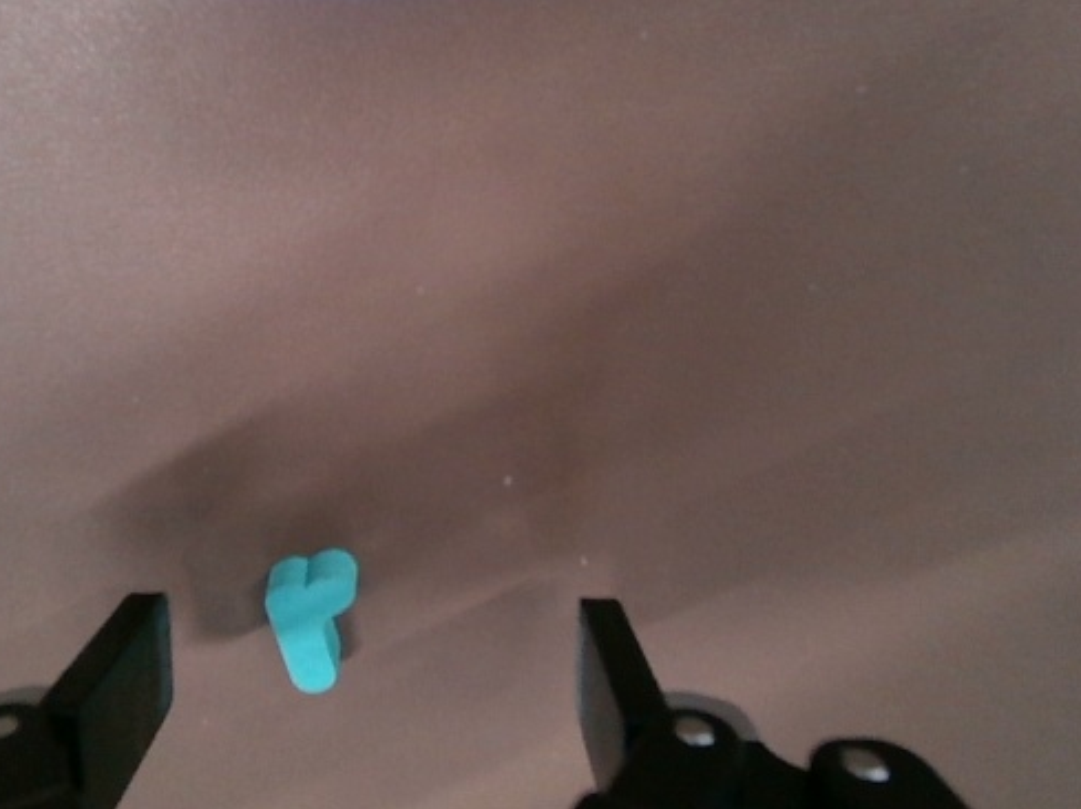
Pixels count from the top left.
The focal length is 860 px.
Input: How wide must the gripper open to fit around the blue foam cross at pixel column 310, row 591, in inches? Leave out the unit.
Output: 0.5
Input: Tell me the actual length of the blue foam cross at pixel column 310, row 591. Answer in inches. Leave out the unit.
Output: 1.0
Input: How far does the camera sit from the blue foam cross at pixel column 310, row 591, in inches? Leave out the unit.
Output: 6.0
